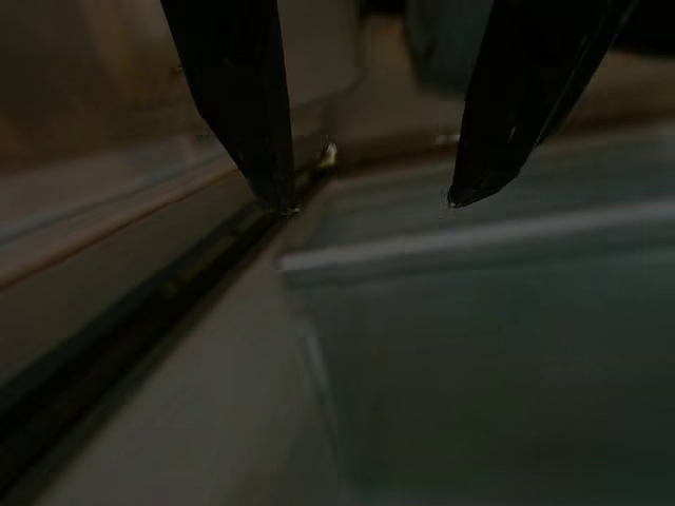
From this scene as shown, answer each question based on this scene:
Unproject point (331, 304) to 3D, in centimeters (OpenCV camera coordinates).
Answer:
(-0.3, 3.1, 29.8)

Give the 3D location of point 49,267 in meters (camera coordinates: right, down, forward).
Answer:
(-0.094, 0.002, 0.136)

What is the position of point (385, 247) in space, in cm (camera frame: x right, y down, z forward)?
(3.2, -0.9, 27.8)

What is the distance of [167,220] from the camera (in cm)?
19.5

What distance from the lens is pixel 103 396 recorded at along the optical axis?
0.15m

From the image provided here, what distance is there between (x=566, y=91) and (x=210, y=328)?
0.618 feet

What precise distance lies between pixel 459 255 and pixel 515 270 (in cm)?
3.6

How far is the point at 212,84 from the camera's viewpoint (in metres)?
0.07

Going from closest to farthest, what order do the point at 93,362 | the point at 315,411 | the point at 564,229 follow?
the point at 93,362 → the point at 564,229 → the point at 315,411

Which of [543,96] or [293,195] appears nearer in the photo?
[543,96]

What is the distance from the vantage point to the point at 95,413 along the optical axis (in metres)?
0.15

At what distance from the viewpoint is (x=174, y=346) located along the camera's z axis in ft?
0.61

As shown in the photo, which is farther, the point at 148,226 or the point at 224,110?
the point at 148,226

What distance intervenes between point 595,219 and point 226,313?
0.22 metres

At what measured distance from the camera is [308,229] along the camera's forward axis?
35.7 cm

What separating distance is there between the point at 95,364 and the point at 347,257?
165mm

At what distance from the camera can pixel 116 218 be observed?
16.0cm

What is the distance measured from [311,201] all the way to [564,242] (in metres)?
0.24

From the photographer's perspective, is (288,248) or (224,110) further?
(288,248)

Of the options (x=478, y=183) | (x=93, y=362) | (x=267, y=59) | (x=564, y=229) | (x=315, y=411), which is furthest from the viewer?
(x=315, y=411)

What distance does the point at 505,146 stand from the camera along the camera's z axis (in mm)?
81

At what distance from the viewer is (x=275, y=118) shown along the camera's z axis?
80 mm

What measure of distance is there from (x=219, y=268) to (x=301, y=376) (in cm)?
11.0
